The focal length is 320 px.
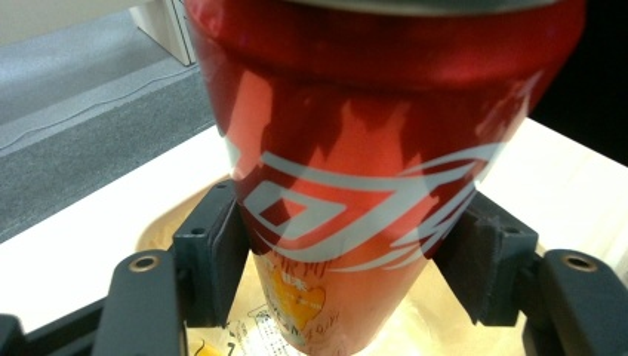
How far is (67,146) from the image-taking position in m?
1.24

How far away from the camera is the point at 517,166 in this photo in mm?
366

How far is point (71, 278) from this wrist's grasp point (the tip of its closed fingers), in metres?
0.29

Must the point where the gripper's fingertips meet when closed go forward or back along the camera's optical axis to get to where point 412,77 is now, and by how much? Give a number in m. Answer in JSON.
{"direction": "back", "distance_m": 0.078}

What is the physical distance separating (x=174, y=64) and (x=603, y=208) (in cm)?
169.9

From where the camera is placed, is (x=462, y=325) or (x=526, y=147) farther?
(x=526, y=147)

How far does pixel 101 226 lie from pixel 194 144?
128 mm

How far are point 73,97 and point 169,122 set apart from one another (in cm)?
50.1

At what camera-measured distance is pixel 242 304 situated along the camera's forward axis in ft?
0.86

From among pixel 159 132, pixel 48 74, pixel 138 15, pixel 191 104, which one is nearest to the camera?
pixel 159 132

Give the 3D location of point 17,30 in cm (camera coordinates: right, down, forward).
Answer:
(-99.9, -49.7, 107.8)

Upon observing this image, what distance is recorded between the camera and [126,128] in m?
1.30

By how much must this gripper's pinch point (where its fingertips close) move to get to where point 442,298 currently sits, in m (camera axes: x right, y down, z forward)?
(0.082, 0.079, 0.116)

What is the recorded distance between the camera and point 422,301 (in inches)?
9.91

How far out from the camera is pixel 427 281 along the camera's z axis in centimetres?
23.6

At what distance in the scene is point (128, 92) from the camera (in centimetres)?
144.3

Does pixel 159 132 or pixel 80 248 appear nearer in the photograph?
pixel 80 248

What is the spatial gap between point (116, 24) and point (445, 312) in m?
2.22

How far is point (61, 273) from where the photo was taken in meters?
0.28

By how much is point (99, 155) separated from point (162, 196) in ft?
3.61

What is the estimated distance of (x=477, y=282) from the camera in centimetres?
7.4

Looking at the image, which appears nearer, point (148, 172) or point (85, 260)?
point (85, 260)

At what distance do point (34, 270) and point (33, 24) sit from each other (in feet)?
4.07

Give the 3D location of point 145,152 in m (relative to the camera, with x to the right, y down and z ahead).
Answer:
(-0.643, -0.100, 1.224)

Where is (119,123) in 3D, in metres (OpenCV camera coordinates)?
(-0.803, -0.224, 1.317)

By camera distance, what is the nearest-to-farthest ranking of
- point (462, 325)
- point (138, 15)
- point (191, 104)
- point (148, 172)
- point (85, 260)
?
point (462, 325) < point (85, 260) < point (148, 172) < point (191, 104) < point (138, 15)

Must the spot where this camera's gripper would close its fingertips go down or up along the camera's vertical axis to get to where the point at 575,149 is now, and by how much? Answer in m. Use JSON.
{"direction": "up", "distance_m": 0.043}
